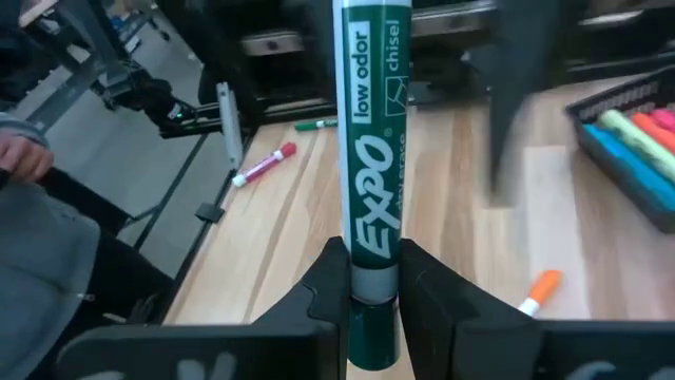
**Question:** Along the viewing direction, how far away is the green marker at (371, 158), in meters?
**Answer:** About 0.081 meters

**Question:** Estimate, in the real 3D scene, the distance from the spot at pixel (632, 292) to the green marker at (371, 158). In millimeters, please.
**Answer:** About 335 millimeters

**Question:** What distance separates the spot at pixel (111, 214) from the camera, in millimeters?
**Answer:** About 1984 millimeters

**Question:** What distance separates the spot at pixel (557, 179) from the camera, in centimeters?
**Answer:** About 37.4 centimeters

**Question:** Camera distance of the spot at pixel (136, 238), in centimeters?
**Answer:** About 199.4 centimeters

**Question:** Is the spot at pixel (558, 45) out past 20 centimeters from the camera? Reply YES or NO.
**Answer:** NO

